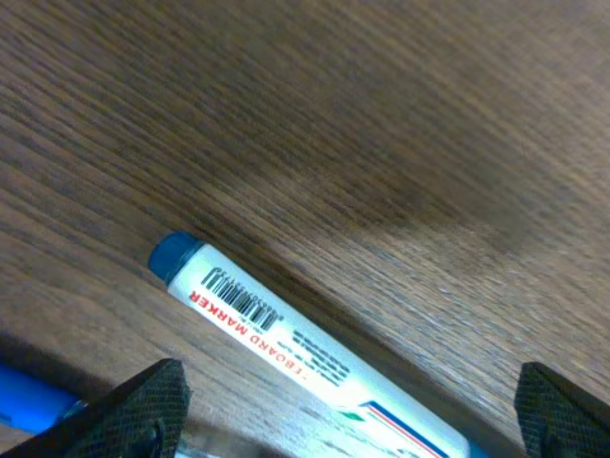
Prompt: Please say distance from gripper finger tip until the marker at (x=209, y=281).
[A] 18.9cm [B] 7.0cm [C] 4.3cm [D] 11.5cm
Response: [C]

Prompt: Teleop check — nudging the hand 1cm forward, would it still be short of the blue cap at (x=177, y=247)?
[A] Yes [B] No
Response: [A]

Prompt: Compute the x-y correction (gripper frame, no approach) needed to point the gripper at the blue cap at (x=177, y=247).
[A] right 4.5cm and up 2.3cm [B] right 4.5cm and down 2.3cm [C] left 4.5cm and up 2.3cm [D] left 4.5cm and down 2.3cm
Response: [C]

